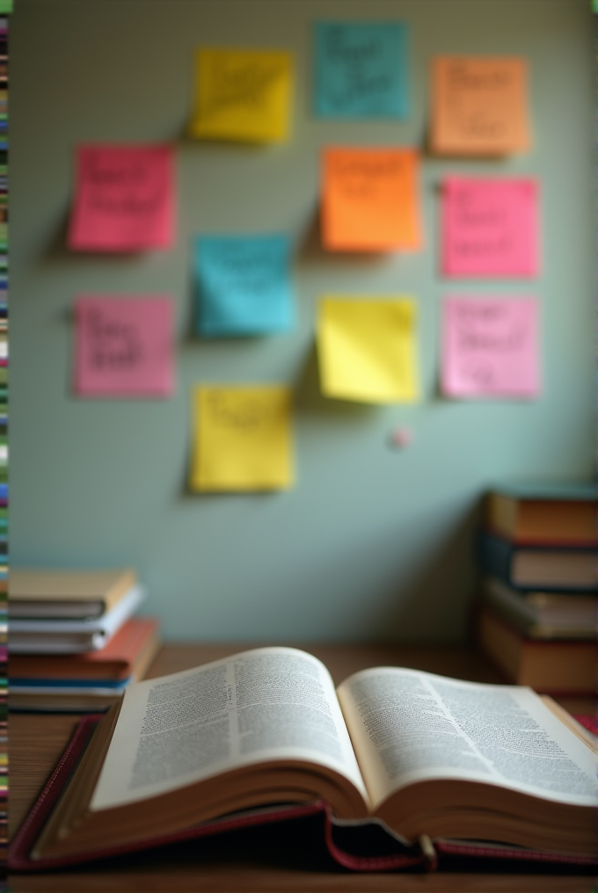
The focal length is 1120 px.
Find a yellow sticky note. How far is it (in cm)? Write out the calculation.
Location: (368, 349)
Endpoints: (344, 296), (391, 402)
Span in pixels = √((391 - 344)² + (402 - 296)²) = 116 px
True span ≈ 9.0 cm
Depth = focal length × true span / span in pixels = 1120 × 9.0 / 116 = 86.9 cm
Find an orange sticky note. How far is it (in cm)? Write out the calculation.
Location: (370, 200)
Endpoints: (362, 148), (377, 250)
Span in pixels = √((377 - 362)² + (250 - 148)²) = 103 px
True span ≈ 7.9 cm
Depth = focal length × true span / span in pixels = 1120 × 7.9 / 103 = 85.9 cm
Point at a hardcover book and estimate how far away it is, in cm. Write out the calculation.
Location: (325, 759)
Endpoints: (75, 768), (594, 759)
Span in pixels = √((594 - 75)² + (768 - 759)²) = 519 px
True span ≈ 25.8 cm
Depth = focal length × true span / span in pixels = 1120 × 25.8 / 519 = 55.7 cm
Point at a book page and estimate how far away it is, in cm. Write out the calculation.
Location: (224, 723)
Endpoints: (106, 756), (334, 700)
Span in pixels = √((334 - 106)² + (756 - 700)²) = 235 px
True span ≈ 12.2 cm
Depth = focal length × true span / span in pixels = 1120 × 12.2 / 235 = 58.1 cm
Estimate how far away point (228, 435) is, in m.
0.87
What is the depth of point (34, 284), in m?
0.87
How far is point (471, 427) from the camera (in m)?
0.88
